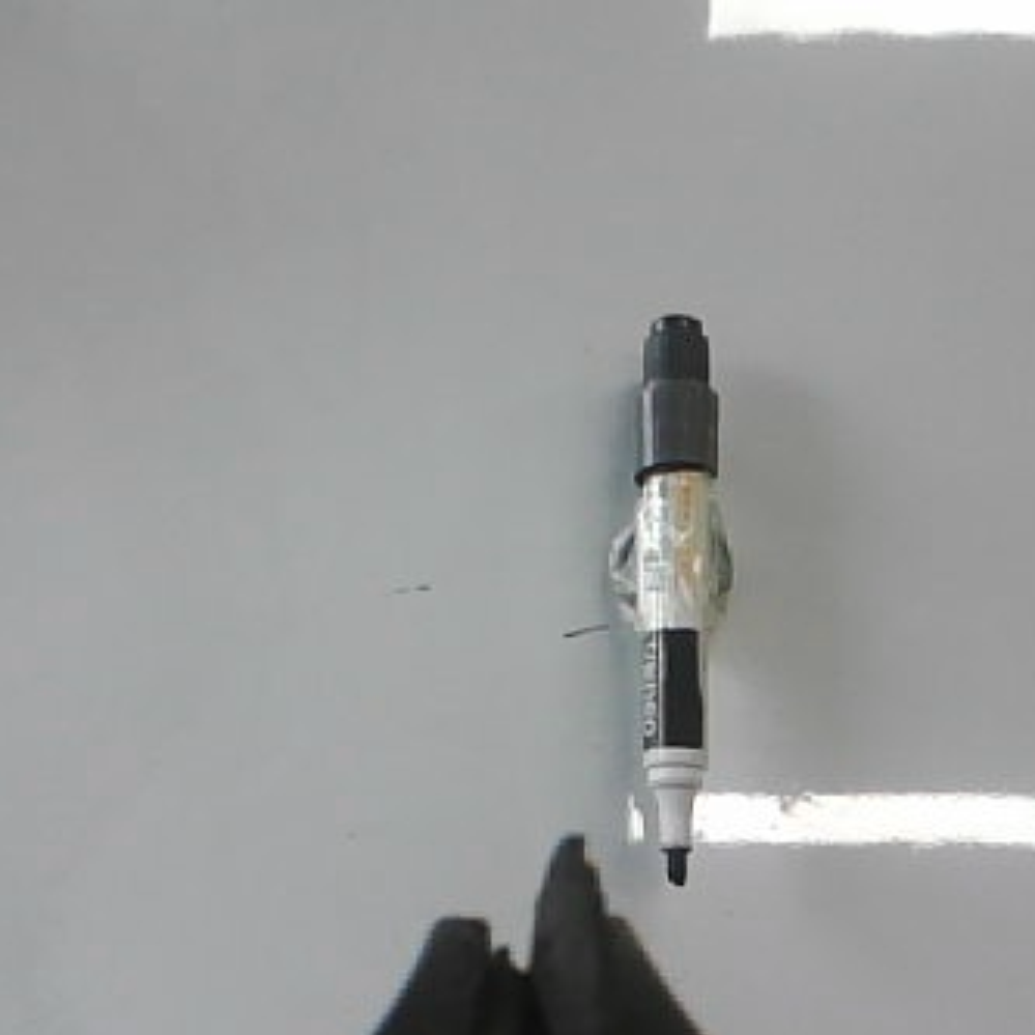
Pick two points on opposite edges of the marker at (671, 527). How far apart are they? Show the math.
Actual size ≈ 13.3 cm
Opposite edges: (671, 315), (671, 884)
Size in pixels = 884 - 315 = 569 px
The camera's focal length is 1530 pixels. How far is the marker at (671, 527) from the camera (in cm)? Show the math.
Depth = focal length * actual size / size in pixels = 1530 * 13.3 / 569 = 35.8 cm
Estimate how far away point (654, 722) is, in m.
0.346
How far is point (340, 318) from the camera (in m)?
0.391
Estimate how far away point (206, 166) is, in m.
0.398
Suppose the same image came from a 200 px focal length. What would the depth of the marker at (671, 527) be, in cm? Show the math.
Depth = focal length * actual size / size in pixels = 200 * 13.3 / 569 = 4.7 cm
